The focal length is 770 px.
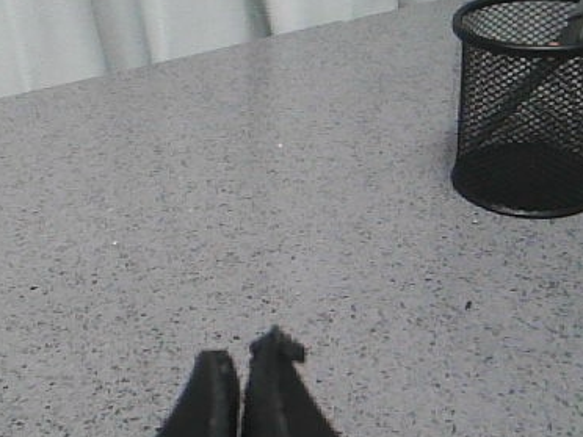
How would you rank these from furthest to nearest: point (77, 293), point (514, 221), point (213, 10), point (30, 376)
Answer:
point (213, 10), point (514, 221), point (77, 293), point (30, 376)

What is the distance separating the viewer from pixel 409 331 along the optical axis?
351 mm

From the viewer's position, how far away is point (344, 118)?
537mm

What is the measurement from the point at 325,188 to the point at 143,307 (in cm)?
13.9

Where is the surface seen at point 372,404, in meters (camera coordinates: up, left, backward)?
(-0.074, -0.032, -0.316)

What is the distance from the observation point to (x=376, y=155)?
48.9 cm

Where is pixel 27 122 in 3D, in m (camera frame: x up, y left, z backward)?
(0.070, 0.195, -0.557)

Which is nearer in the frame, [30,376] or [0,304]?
[30,376]

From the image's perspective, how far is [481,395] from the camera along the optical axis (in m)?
0.32

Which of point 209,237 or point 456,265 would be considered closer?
point 456,265

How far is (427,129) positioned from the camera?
516 millimetres

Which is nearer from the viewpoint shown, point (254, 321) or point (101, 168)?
point (254, 321)

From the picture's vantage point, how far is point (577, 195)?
41.8cm

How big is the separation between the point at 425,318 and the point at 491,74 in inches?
5.02

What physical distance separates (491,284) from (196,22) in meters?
0.38

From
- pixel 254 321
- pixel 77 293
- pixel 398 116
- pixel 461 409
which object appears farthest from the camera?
pixel 398 116

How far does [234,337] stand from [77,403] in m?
0.07

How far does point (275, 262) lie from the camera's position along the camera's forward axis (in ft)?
1.31

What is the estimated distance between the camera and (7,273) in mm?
403

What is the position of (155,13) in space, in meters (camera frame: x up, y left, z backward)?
(0.171, 0.113, -0.631)

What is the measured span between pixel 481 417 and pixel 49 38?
44.9 cm

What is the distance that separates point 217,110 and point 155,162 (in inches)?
3.29

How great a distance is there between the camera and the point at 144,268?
40.0 centimetres
